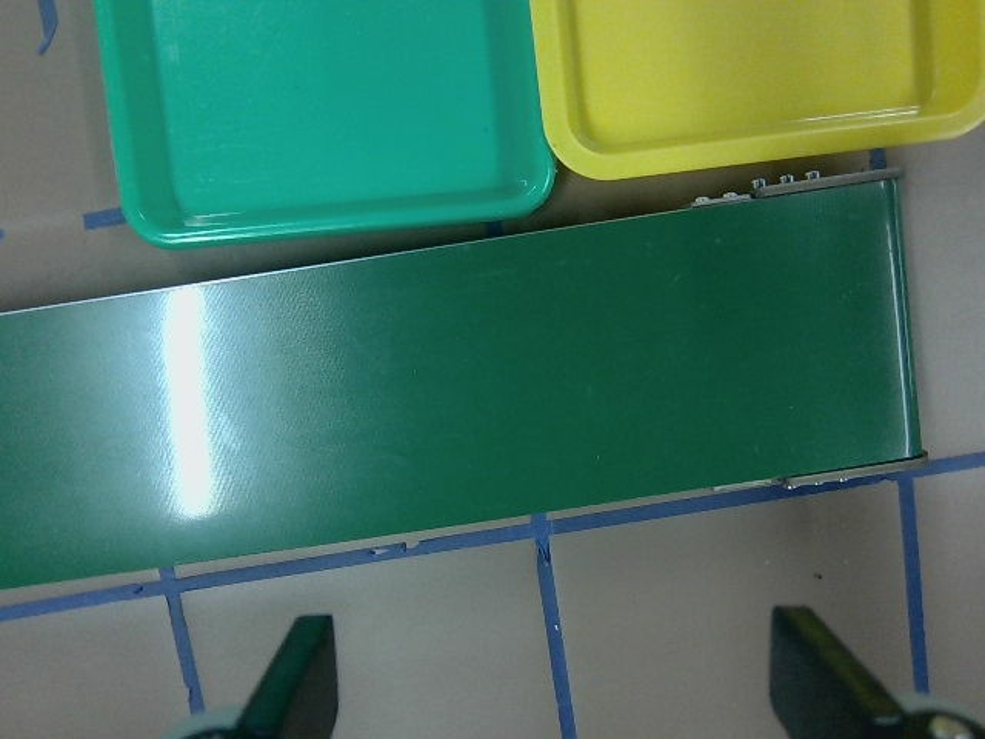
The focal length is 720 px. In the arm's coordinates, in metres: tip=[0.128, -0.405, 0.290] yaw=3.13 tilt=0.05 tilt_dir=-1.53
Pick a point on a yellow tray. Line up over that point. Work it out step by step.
Yellow tray: pixel (654, 85)
Where the gripper would land: (520, 451)
Offset right in the picture ≈ 0.087 m
Offset up in the picture ≈ 0.210 m
Picture right, in the arm's axes = (cos(yaw), sin(yaw)) = (cos(3.13), sin(3.13)) = (-1.000, 0.012)
Picture up, in the arm's axes = (-sin(yaw), cos(yaw)) = (-0.012, -1.000)
Move = offset right * picture right + offset up * picture up = 0.087 * (-1.000, 0.012) + 0.210 * (-0.012, -1.000) = (-0.090, -0.209) m
New position = tip + move = (0.128, -0.405) + (-0.090, -0.209) = (0.038, -0.614) m
Distance to move = sqrt((-0.090)^2 + (-0.209)^2) = 0.228 m
Lined up already (within 0.02 m)? 0.228 >= 0.02, so no
